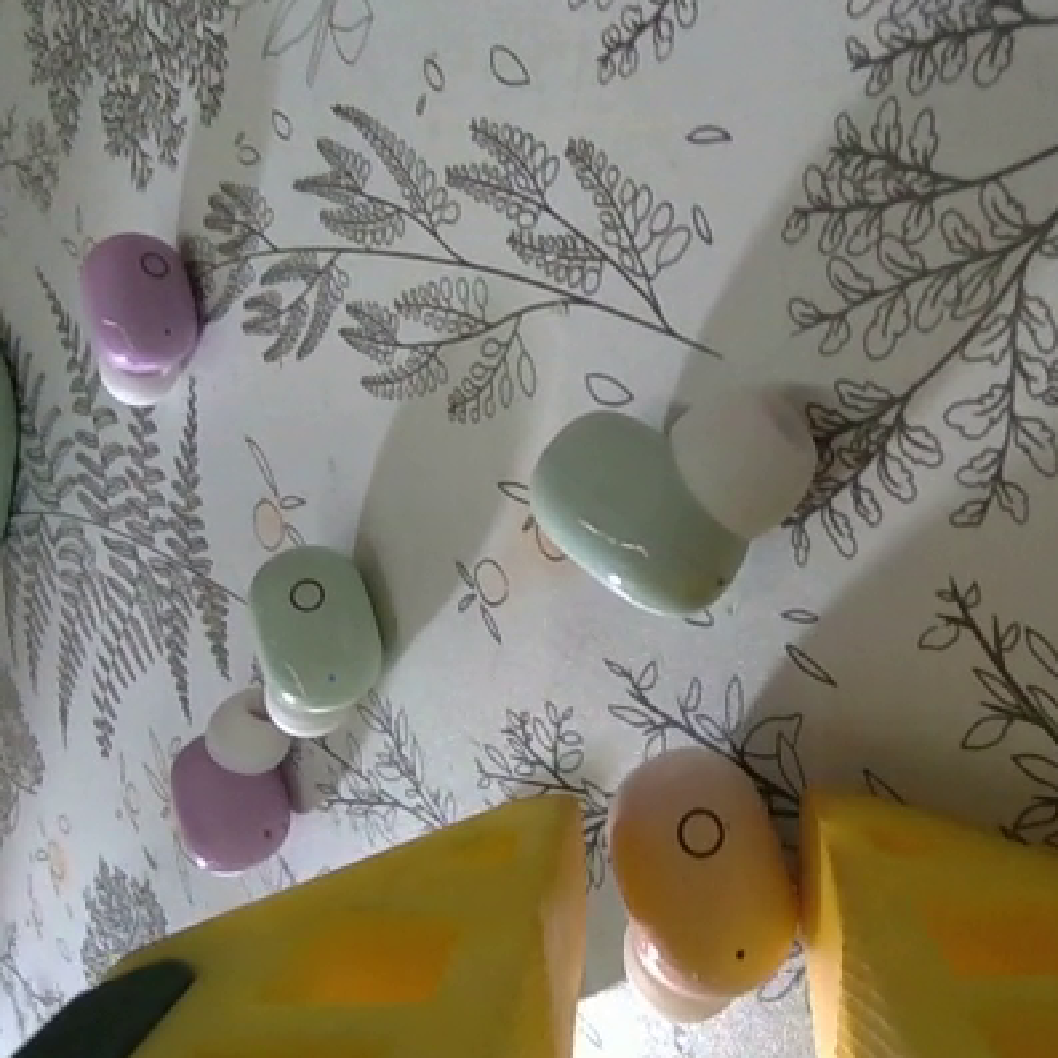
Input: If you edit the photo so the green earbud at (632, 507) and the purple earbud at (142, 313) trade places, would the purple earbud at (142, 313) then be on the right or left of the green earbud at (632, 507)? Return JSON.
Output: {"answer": "right"}
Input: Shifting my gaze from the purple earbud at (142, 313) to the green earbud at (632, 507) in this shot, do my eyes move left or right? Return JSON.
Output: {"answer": "right"}
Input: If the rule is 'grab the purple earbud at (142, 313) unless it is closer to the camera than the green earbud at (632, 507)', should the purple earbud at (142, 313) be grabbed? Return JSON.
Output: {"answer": "yes"}
